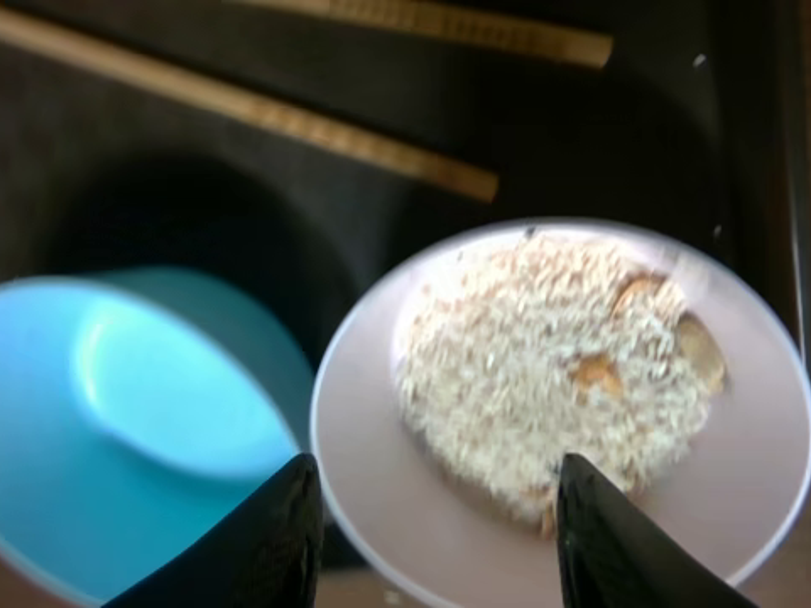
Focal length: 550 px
Identify whether the end effector should move up or down in the wrist image to point at the chopstick at [151, 75].
Answer:
up
Describe the move, relative to the hand, that would put the fingertips at the white bowl at [462, 559]. (Unit: cm) A rough figure will do. Count right and down and forward as positive.
Answer:
(+1, +7, +5)
How far must you still advance to be level with the chopstick at [151, 75] in cm? A rough figure will do.
Answer:
10
How far ahead of the fingertips is the light blue bowl at [117, 385], measured along the gripper's pointing direction in cm? A rough figure will do.
Answer:
10
How far does the chopstick at [151, 75] sit to either side of the jaws in cm? A rough figure will do. Use signs: + is right.
Answer:
-8
